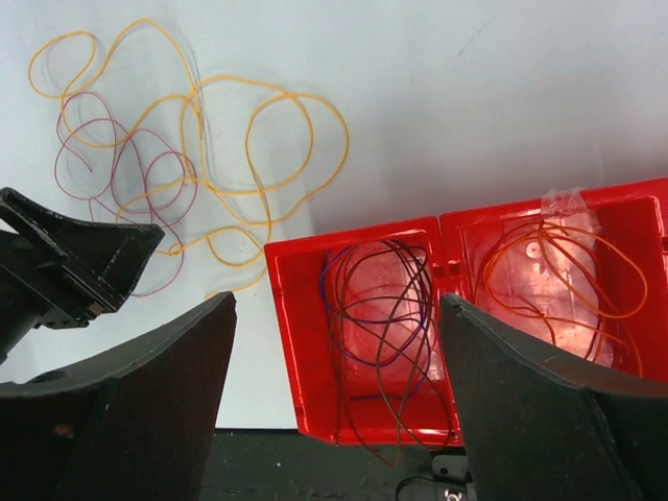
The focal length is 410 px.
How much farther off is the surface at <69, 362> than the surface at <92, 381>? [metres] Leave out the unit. 0.401
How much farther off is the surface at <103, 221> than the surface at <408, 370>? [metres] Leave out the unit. 0.084
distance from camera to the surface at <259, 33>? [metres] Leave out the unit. 0.348
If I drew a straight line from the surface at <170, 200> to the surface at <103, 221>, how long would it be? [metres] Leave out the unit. 0.090
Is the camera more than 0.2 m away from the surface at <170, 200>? yes
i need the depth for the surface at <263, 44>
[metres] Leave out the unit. 0.348
